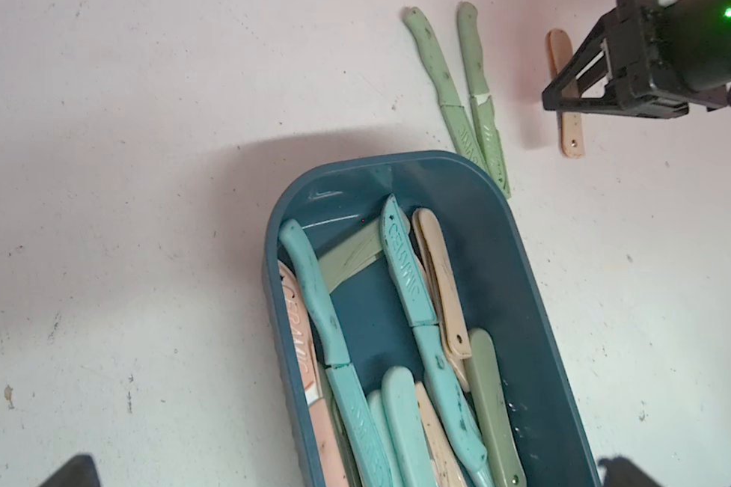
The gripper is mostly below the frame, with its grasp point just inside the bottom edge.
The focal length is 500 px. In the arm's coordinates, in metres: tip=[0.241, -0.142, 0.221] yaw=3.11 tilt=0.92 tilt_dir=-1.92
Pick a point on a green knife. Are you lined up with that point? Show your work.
Green knife: at (472, 56)
Spot straight below the gripper: (195, 443)
Error right in the image ~ 0.198 m
Error up in the image ~ 0.280 m
Image right, in the arm's axes = (cos(yaw), sin(yaw)) = (cos(3.11), sin(3.11)) = (-1.000, 0.032)
Image up, in the arm's axes = (-sin(yaw), cos(yaw)) = (-0.032, -1.000)
Move = error right * image right + error up * image up = 0.198 * (-1.000, 0.032) + 0.280 * (-0.032, -1.000) = (-0.207, -0.274) m
New position = tip + move = (0.241, -0.142) + (-0.207, -0.274) = (0.034, -0.416) m
Distance to move = sqrt((-0.207)**2 + (-0.274)**2) = 0.343 m
Lined up (within 0.02 m)? 0.343 >= 0.02, so no
